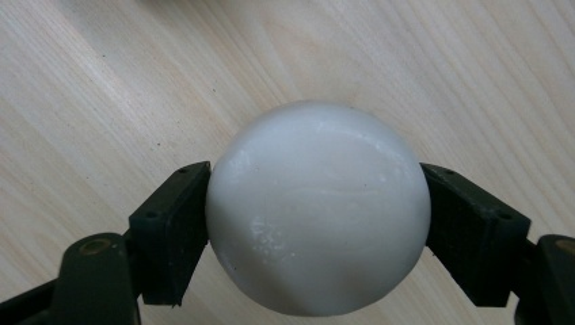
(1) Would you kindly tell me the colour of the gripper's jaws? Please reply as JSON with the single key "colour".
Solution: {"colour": "black"}
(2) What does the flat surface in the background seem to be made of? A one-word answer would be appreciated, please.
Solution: Wood
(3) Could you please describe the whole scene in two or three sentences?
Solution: A smooth, round, whitish object sits between the two jaws of a gripper, which reach in from the lower left and lower right. Behind it is a pale flat surface with fine streaks running diagonally across it.
(4) Work out whether point (200,60) or the point @ (319,206) is the more distant one.
Solution: Point (200,60)
